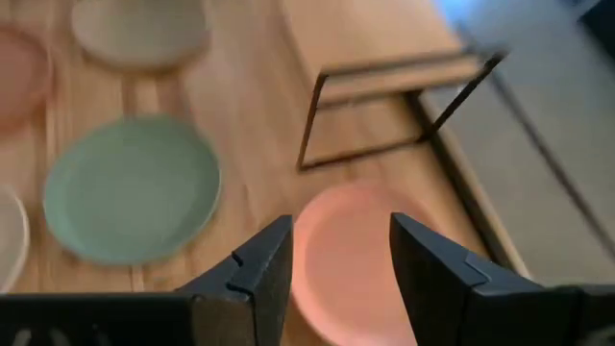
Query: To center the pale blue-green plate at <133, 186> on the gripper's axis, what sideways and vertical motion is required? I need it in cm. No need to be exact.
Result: left 22, down 9
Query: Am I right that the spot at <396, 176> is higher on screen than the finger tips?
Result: yes
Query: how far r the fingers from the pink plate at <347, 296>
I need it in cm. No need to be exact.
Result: 28
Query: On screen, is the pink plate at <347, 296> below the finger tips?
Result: yes
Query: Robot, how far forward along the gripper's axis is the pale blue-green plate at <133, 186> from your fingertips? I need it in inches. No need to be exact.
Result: 10
